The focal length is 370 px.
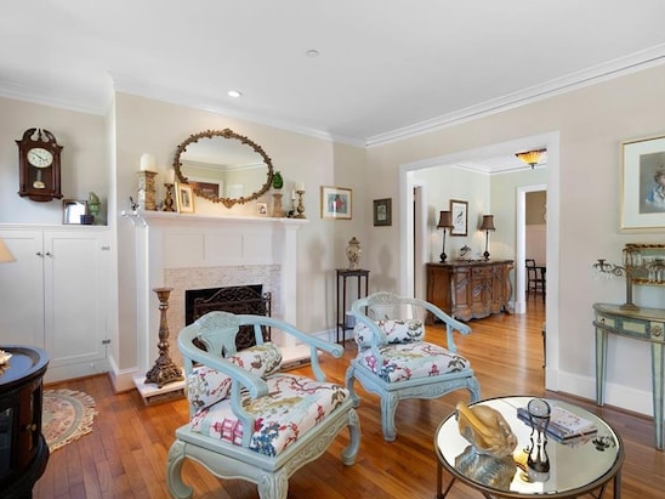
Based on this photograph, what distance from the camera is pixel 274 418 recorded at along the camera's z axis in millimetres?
1614

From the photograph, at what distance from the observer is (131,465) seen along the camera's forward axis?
6.89 ft

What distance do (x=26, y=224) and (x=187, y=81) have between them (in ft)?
5.88

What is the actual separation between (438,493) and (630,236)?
2.27 metres

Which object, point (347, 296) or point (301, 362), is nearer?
point (301, 362)

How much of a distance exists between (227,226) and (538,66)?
295cm

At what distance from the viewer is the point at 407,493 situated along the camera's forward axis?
1808mm

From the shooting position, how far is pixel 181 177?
3.34 metres

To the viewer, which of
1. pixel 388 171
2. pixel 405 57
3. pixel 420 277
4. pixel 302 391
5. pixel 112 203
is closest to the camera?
pixel 302 391

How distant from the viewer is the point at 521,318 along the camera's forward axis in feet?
18.8

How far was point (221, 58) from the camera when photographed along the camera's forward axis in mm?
2658

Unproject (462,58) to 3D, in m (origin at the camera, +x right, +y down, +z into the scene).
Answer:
(0.94, -1.37, 2.61)

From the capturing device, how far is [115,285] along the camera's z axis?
3.16m

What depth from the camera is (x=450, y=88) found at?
3.10 meters

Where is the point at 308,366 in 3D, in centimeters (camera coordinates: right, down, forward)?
(-23, 118, 373)

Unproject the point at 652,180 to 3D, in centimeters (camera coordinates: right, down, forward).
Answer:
(224, -48, 249)

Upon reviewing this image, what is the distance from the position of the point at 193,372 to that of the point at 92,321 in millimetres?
2146

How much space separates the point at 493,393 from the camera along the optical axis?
116 inches

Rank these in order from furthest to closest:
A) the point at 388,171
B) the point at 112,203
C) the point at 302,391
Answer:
the point at 388,171
the point at 112,203
the point at 302,391

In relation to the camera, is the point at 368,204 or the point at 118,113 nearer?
the point at 118,113

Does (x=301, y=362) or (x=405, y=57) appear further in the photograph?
(x=301, y=362)

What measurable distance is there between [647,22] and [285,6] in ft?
7.11

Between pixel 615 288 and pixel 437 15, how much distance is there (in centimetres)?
231
